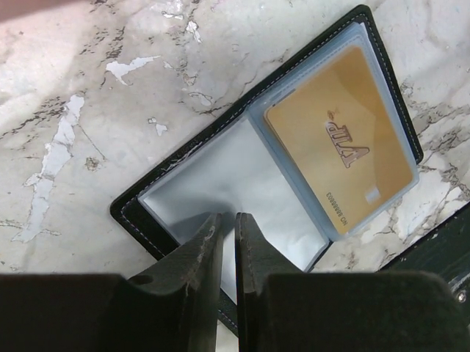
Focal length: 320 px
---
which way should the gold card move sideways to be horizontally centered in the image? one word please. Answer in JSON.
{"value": "left"}

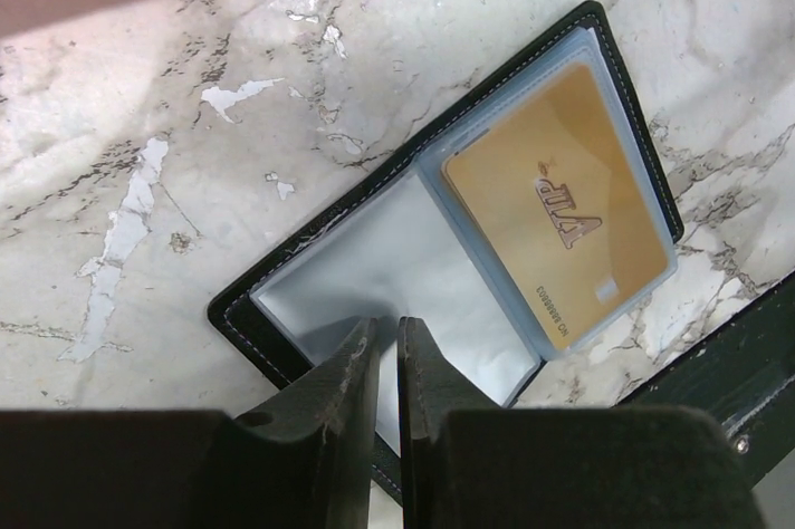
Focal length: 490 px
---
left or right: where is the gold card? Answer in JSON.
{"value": "right"}

